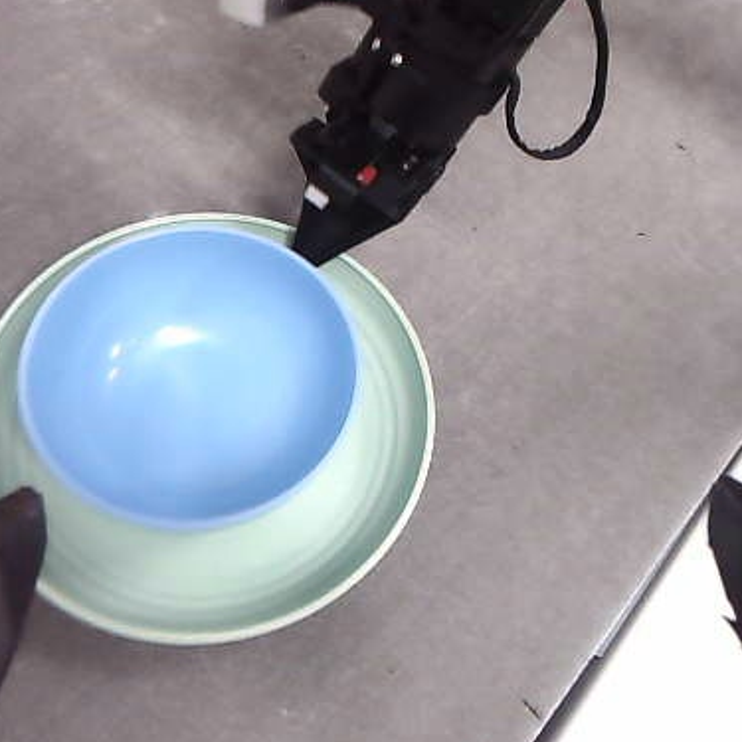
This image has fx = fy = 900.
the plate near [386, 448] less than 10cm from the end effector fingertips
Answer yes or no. No
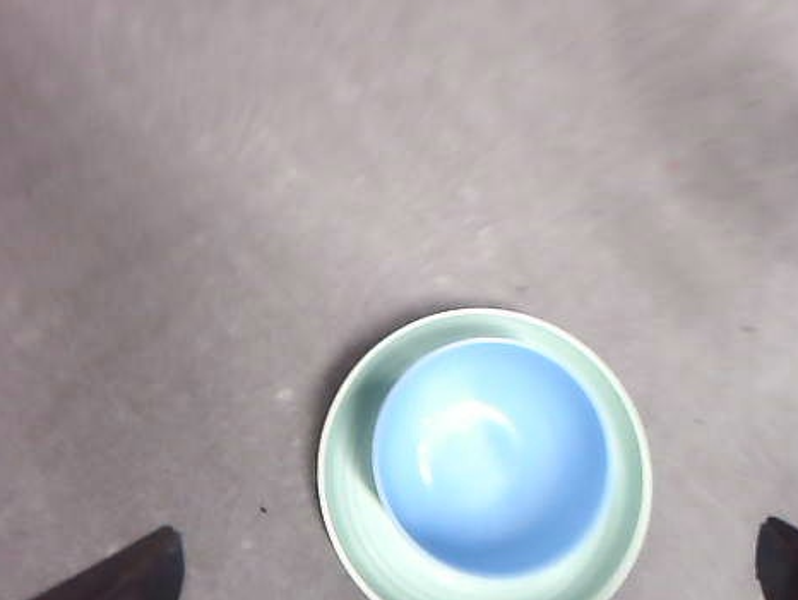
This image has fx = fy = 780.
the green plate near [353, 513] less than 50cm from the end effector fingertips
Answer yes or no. Yes
